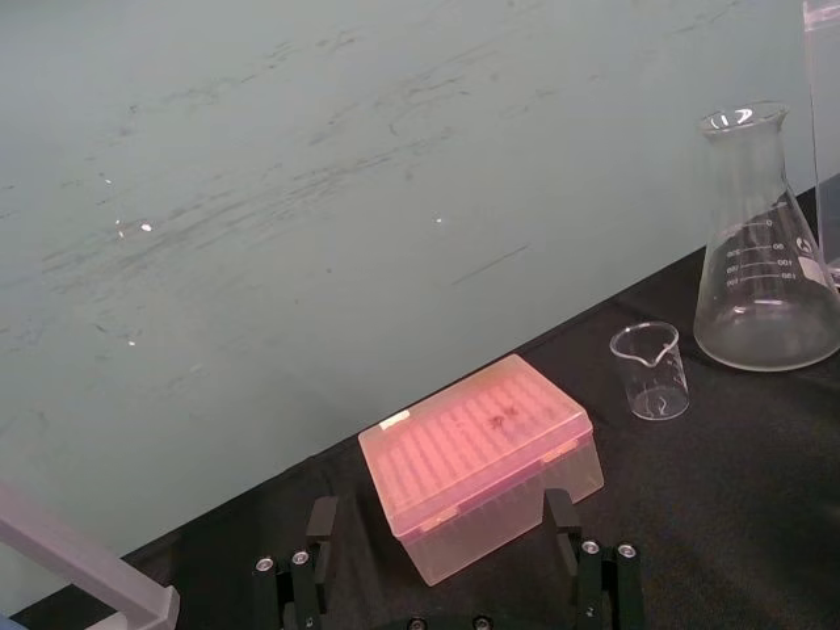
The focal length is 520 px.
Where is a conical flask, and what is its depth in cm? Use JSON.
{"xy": [768, 251], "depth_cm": 29.5}
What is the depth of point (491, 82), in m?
0.612
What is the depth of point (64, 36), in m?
0.480
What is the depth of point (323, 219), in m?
0.597
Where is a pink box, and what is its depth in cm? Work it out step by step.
Location: (479, 460)
Edges: (385, 515), (583, 410)
Size in the image = √((583 - 385)² + (515 - 410)²) = 224 px
True size ≈ 11.5 cm
Distance = focal length × true size / size in the image = 520 × 11.5 / 224 = 26.7 cm
